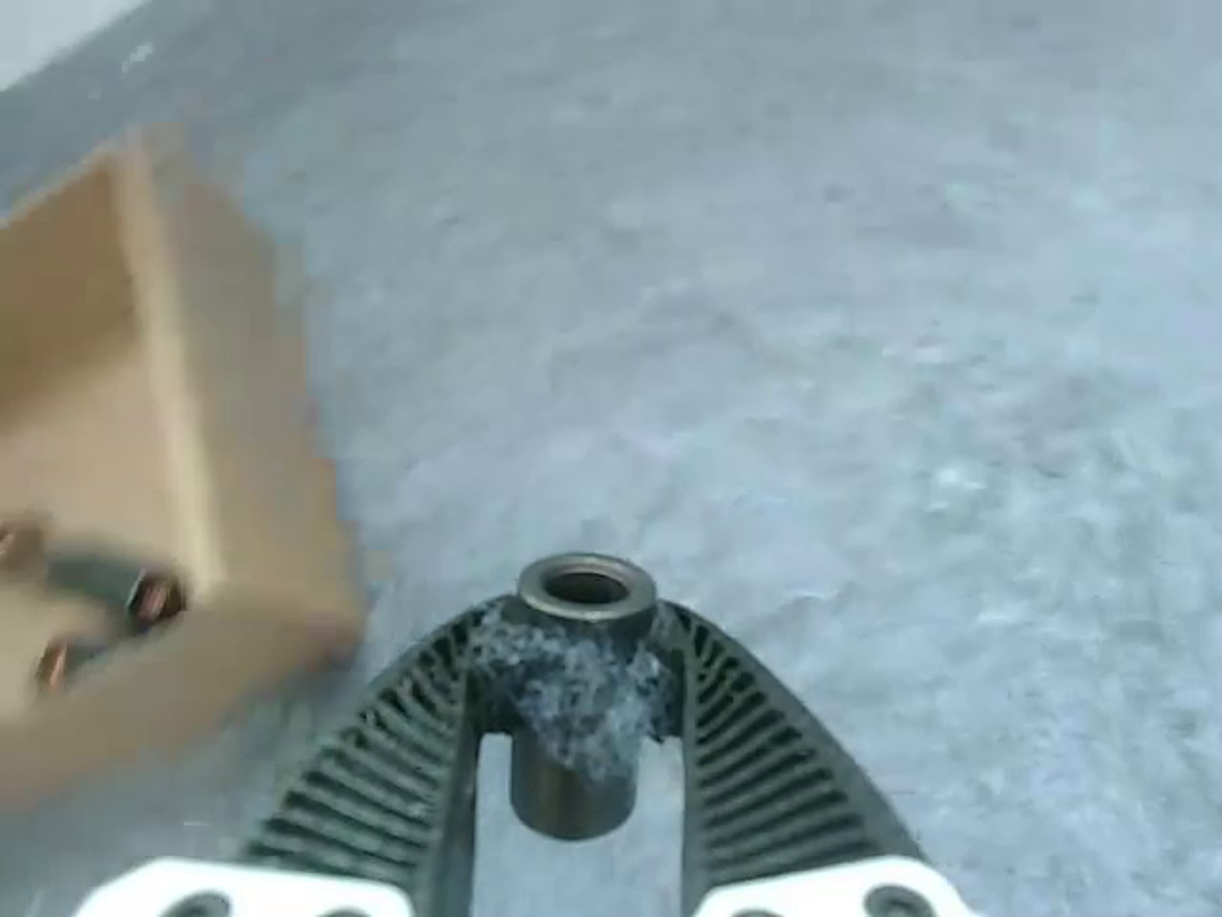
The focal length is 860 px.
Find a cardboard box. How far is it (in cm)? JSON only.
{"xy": [138, 383], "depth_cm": 28.5}
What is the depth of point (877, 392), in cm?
19.6
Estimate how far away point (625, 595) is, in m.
0.111
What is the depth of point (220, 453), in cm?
20.4
